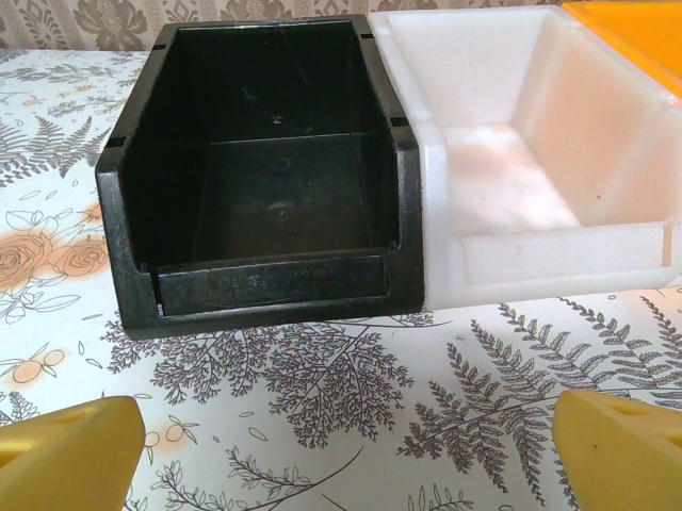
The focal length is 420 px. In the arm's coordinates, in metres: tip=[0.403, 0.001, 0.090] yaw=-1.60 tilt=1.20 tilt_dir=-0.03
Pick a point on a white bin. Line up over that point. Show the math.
White bin: at (550, 143)
Where the gripper would land: (351, 499)
Error right in the image: about 0.132 m
Error up in the image: about 0.194 m
Image right, in the arm's axes = (cos(yaw), sin(yaw)) = (cos(-1.60), sin(-1.60)) = (-0.029, -1.000)
Image up, in the arm's axes = (-sin(yaw), cos(yaw)) = (1.000, -0.029)
Move = error right * image right + error up * image up = 0.132 * (-0.029, -1.000) + 0.194 * (1.000, -0.029) = (0.190, -0.138) m
New position = tip + move = (0.403, 0.001) + (0.190, -0.138) = (0.593, -0.137) m
Length of the move = sqrt(0.190^2 + (-0.138)^2) = 0.235 m
Already lined up (within 0.02 m)? 0.235 >= 0.02, so no
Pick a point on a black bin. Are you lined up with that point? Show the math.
Black bin: at (257, 170)
Where the gripper would land: (351, 499)
Error right in the image: about -0.057 m
Error up in the image: about 0.190 m
Image right, in the arm's axes = (cos(yaw), sin(yaw)) = (cos(-1.60), sin(-1.60)) = (-0.029, -1.000)
Image up, in the arm's axes = (-sin(yaw), cos(yaw)) = (1.000, -0.029)
Move = error right * image right + error up * image up = -0.057 * (-0.029, -1.000) + 0.190 * (1.000, -0.029) = (0.192, 0.051) m
New position = tip + move = (0.403, 0.001) + (0.192, 0.051) = (0.595, 0.052) m
Length of the move = sqrt(0.192^2 + 0.051^2) = 0.199 m
Lined up (within 0.02 m)? 0.199 >= 0.02, so no
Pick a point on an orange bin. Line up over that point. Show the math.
Orange bin: at (643, 29)
Where the gripper would land: (351, 499)
Error right in the image: about 0.195 m
Error up in the image: about 0.248 m
Image right, in the arm's axes = (cos(yaw), sin(yaw)) = (cos(-1.60), sin(-1.60)) = (-0.029, -1.000)
Image up, in the arm's axes = (-sin(yaw), cos(yaw)) = (1.000, -0.029)
Move = error right * image right + error up * image up = 0.195 * (-0.029, -1.000) + 0.248 * (1.000, -0.029) = (0.242, -0.202) m
New position = tip + move = (0.403, 0.001) + (0.242, -0.202) = (0.645, -0.201) m
Length of the move = sqrt(0.242^2 + (-0.202)^2) = 0.315 m
Already lined up (within 0.02 m)? 0.315 >= 0.02, so no
